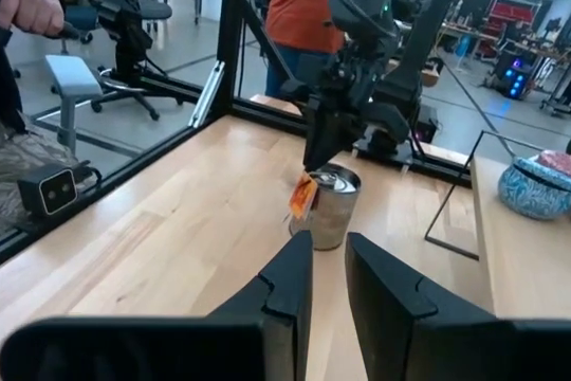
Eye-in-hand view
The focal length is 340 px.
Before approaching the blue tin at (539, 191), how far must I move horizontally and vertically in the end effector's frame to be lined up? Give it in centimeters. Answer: right by 20.5 / down by 5.4
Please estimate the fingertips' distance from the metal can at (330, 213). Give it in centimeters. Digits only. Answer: 30.7
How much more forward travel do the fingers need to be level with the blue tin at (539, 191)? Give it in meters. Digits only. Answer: 0.191
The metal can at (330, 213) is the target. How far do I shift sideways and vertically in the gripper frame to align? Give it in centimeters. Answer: right by 2.6 / down by 11.7
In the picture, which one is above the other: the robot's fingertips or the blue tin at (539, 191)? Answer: the blue tin at (539, 191)
